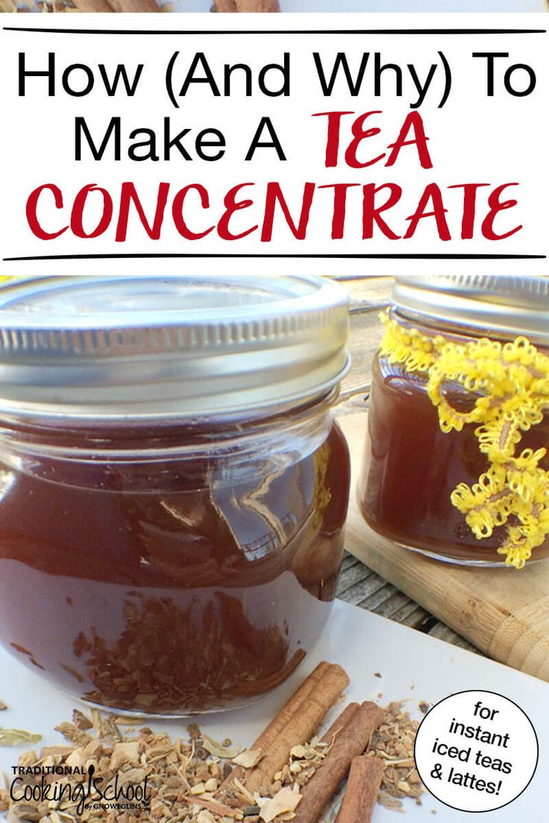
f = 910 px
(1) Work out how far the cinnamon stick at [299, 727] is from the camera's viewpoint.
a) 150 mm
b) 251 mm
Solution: b) 251 mm
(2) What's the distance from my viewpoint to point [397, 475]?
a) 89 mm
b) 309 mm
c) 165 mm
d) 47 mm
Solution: b) 309 mm
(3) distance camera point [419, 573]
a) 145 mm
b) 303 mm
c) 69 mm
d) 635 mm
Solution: b) 303 mm
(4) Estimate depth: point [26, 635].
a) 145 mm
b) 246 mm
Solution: b) 246 mm
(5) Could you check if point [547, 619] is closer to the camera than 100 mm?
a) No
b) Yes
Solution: a) No
